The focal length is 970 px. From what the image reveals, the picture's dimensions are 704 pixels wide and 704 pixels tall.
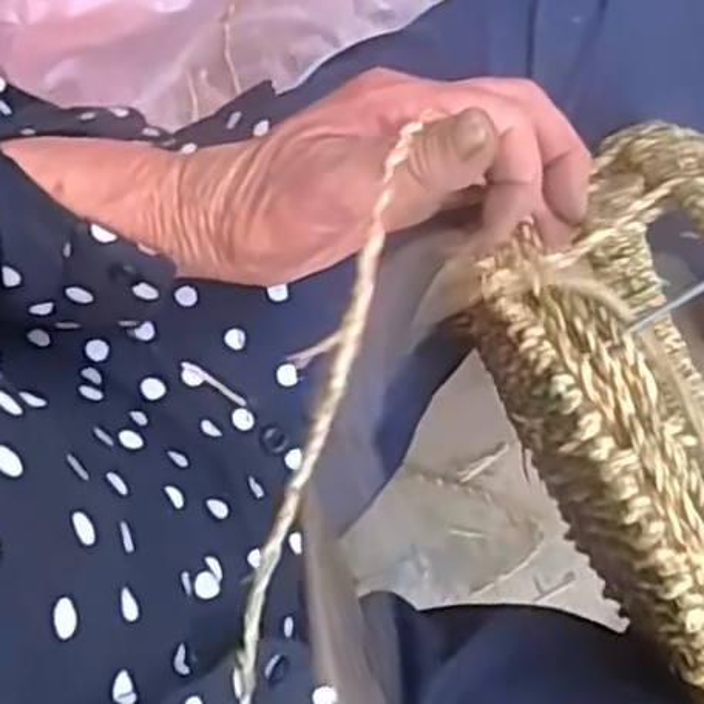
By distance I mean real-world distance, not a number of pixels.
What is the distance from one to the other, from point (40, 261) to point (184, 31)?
58.1cm

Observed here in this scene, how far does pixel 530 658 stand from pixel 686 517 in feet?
0.47

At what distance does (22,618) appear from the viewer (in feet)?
0.72

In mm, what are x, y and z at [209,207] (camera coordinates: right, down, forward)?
(-45, -47, 319)

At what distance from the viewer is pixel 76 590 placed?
238 mm

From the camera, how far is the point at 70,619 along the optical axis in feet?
0.76

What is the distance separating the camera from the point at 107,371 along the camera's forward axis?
39.7 centimetres

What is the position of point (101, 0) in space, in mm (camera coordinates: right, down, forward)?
(-199, -283, 798)

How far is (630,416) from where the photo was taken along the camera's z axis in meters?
0.29

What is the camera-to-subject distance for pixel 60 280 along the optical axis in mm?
338

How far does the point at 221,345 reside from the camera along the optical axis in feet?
1.32

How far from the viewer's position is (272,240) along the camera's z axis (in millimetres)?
315

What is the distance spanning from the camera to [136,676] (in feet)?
0.81

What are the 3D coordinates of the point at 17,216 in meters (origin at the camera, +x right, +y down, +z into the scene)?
(-0.106, -0.044, 0.326)
